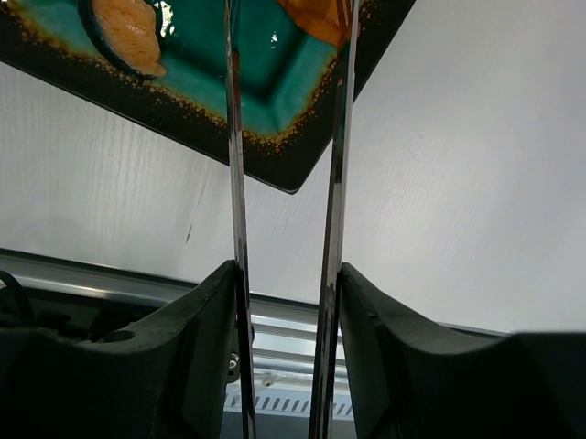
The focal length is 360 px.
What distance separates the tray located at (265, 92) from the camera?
I'd say 22.1 centimeters.
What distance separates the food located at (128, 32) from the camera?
I'd say 18.6 centimeters.
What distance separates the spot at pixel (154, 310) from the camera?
I'd say 28.7 centimeters.
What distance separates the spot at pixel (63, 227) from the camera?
I'd say 25.1 centimeters.
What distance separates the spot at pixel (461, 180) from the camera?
I'd say 28.6 centimeters.
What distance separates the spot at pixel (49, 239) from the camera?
I'd say 25.3 centimeters.
